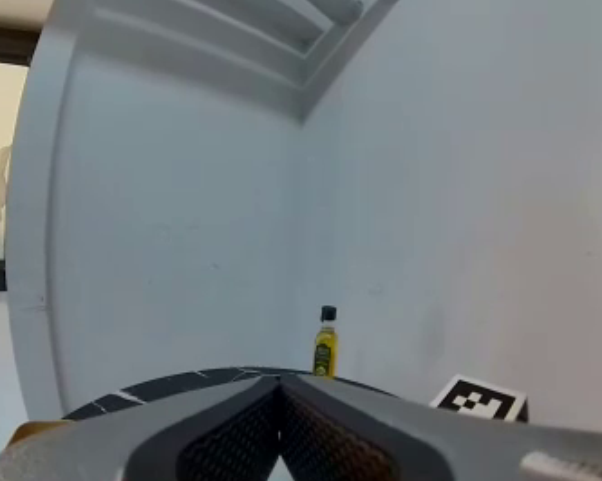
Less than 40 cm between the lens and the surface at 342,357?
Answer: no
At what distance from the camera does the surface at 483,122 appear?
Answer: 68.4 cm
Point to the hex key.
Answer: I don't see the hex key anywhere in the frame.
